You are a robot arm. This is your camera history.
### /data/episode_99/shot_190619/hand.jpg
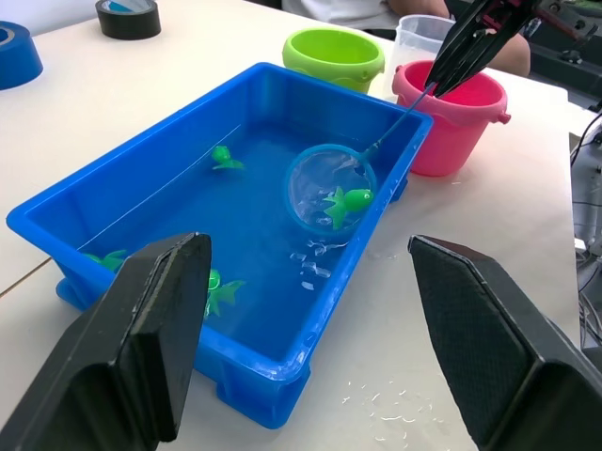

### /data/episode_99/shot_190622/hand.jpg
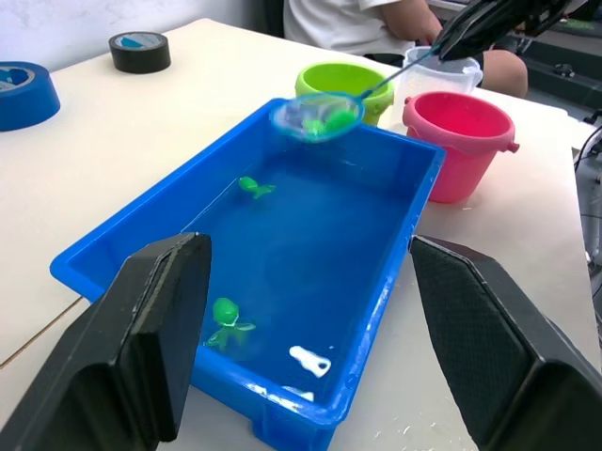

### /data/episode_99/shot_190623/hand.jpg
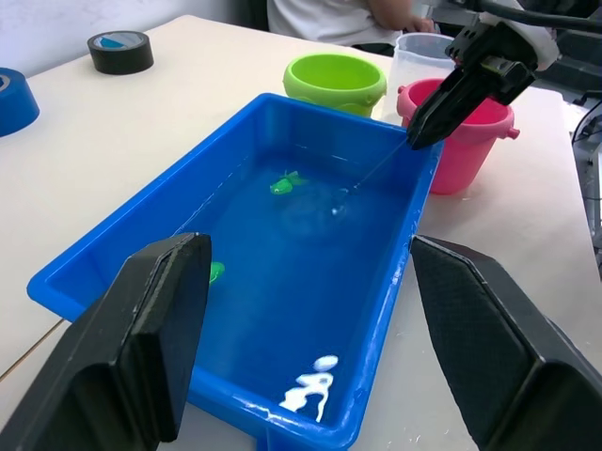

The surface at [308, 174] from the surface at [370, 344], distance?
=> 23.1 cm or so.
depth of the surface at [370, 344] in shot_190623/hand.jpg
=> About 17.3 cm from the camera.
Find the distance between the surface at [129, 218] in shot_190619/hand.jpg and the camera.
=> 27.0 cm.
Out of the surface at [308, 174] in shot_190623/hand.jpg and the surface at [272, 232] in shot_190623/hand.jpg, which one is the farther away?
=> The surface at [308, 174] in shot_190623/hand.jpg, it's more distant.
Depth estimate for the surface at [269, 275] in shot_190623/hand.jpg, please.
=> The surface at [269, 275] in shot_190623/hand.jpg sits about 27.0 cm away.
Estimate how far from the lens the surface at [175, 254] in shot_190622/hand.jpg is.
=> The depth is 7.3 cm.
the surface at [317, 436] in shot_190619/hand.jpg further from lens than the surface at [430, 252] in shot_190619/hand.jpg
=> Yes
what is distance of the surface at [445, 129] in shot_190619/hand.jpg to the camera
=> Approximately 31.6 cm.
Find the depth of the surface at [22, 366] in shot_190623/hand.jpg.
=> The depth is 21.9 cm.
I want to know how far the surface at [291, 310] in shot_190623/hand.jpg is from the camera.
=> About 24.7 cm.
